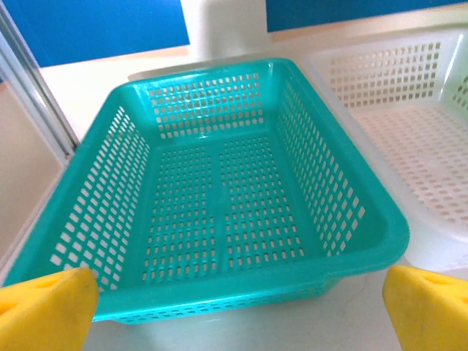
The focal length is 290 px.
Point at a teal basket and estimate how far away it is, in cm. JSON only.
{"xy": [215, 190], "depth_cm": 37.1}
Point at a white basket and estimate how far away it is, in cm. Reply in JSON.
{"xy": [402, 85], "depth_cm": 44.3}
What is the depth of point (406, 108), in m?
0.452
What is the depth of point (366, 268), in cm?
16.2
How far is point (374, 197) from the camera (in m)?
0.198
